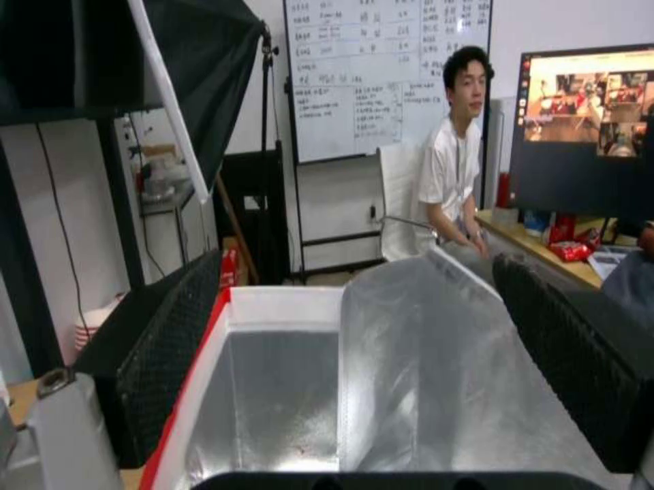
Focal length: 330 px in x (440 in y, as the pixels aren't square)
Please report the distance between the lens and the surface at <448, 190>. Report lengths in metres.
Answer:
Roughly 1.58 metres.
How far into the scene is the surface at <294, 116>, counting from the camera, in metres?
Answer:
Roughly 2.13 metres.
distance from camera to the surface at <575, 257>, in metres?
Answer:
Roughly 1.16 metres.
Which object lies further away from the lens, the surface at <6, 356> or the surface at <614, 439>?
Answer:
The surface at <6, 356>.
